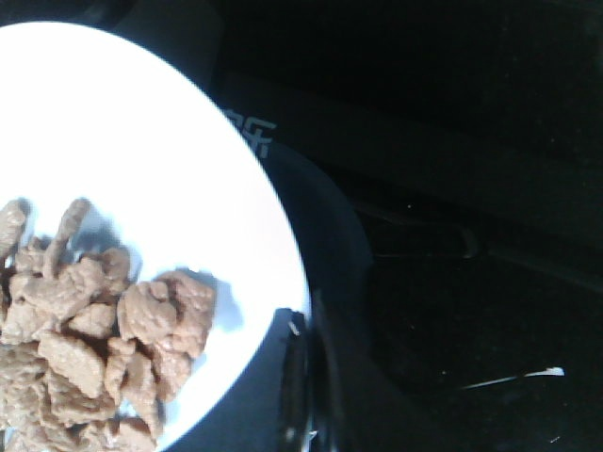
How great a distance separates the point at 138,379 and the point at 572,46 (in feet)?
0.597

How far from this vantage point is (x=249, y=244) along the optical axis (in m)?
0.125

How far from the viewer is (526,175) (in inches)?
6.49

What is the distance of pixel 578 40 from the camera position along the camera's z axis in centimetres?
16.4

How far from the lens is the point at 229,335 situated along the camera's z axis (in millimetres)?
136

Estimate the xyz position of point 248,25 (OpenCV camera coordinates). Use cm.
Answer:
(-2.1, -7.7, 19.1)

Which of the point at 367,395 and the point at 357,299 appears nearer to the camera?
the point at 367,395

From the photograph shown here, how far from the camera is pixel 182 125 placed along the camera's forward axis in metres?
0.123

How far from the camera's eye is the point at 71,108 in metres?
0.144

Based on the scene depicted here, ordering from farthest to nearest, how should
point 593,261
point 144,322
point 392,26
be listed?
point 392,26, point 593,261, point 144,322

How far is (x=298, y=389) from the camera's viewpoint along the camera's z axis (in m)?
0.079

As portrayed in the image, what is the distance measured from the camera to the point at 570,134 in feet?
0.533

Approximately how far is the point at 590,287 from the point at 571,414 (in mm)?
43

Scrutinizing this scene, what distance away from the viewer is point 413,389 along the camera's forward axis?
169mm

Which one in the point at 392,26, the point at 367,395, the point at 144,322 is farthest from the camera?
the point at 392,26

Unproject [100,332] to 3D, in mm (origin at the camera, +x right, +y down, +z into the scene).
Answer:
(-61, 36, 143)

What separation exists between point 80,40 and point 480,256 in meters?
0.144

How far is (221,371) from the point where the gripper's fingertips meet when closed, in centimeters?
3.8

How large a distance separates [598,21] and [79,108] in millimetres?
176

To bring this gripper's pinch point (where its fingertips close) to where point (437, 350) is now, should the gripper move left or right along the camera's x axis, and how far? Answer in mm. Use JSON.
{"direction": "right", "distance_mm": 47}

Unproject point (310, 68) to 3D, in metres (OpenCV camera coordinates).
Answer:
(0.005, -0.058, 0.184)

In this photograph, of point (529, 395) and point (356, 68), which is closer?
point (529, 395)

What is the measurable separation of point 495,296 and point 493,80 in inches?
3.05

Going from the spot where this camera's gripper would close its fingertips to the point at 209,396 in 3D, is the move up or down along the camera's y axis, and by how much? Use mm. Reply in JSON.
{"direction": "down", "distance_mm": 23}

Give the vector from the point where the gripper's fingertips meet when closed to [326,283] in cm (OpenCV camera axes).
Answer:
(0.7, -0.8, 4.7)

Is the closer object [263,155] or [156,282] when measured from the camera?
[156,282]
